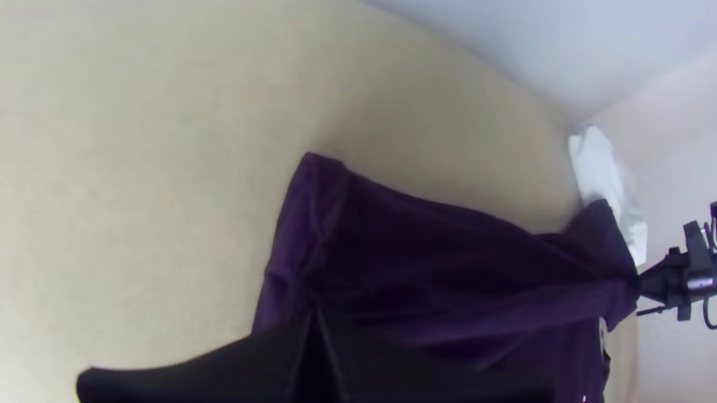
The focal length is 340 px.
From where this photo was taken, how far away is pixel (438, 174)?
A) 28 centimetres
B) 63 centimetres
A) 28 centimetres
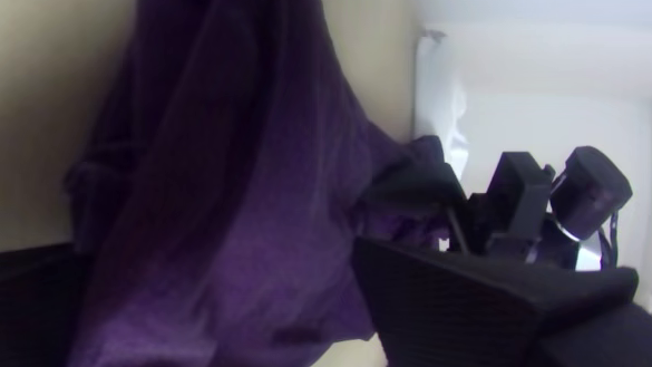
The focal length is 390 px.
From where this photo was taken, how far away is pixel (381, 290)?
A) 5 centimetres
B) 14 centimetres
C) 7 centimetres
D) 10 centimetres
D) 10 centimetres
